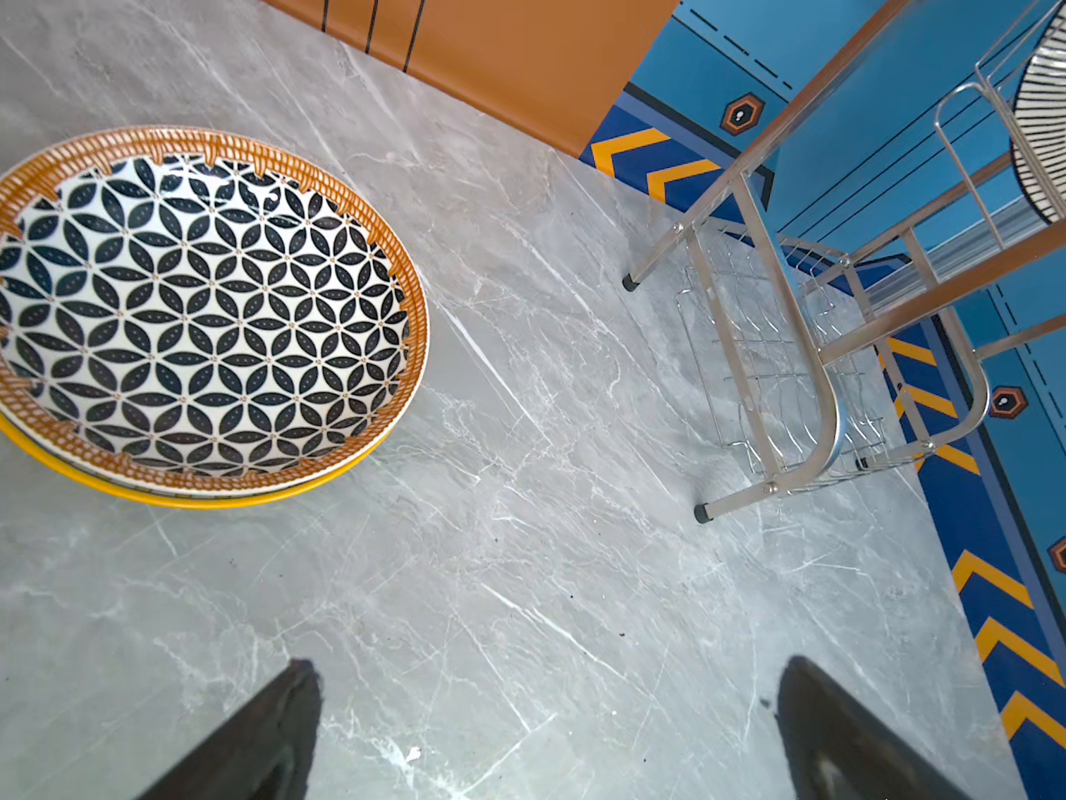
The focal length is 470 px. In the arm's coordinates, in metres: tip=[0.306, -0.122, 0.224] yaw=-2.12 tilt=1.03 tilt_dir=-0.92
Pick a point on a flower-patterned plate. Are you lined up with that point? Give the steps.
Flower-patterned plate: pixel (186, 315)
Going straight down, the gripper lands at: (356, 673)
Gap right in the image ≈ -0.122 m
Gap up in the image ≈ 0.168 m
Image right, in the arm's axes = (cos(yaw), sin(yaw)) = (cos(-2.12), sin(-2.12)) = (-0.522, -0.853)
Image up, in the arm's axes = (-sin(yaw), cos(yaw)) = (0.853, -0.522)
Move = gap right · image right + gap up · image up = -0.122 · (-0.522, -0.853) + 0.168 · (0.853, -0.522) = (0.207, 0.016) m
New position = tip + move = (0.306, -0.122) + (0.207, 0.016) = (0.513, -0.106) m
Distance to move = √(0.207² + 0.016²) = 0.208 m
Lined up (within 0.02 m)? 0.208 ≥ 0.02, so no
